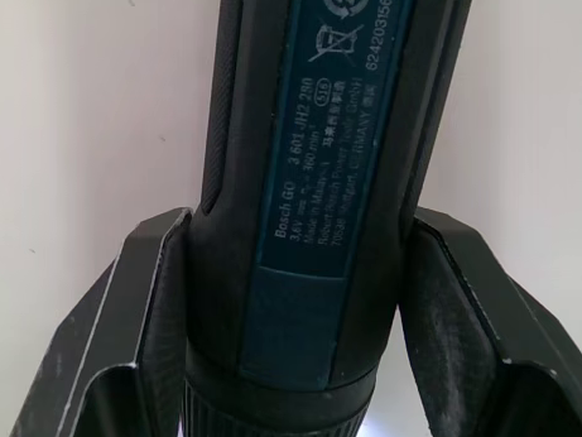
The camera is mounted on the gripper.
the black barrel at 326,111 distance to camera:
64 millimetres
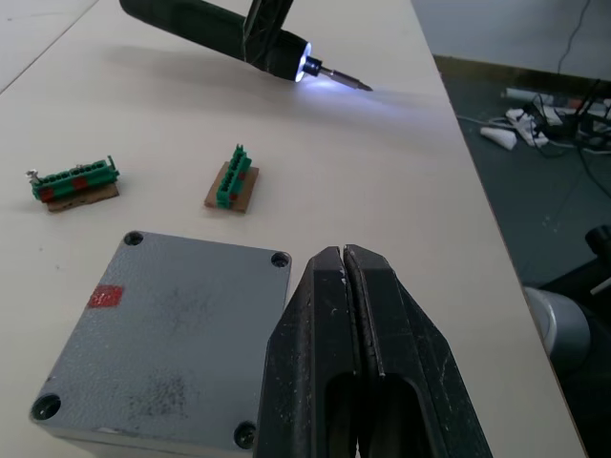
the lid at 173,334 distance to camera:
118 millimetres
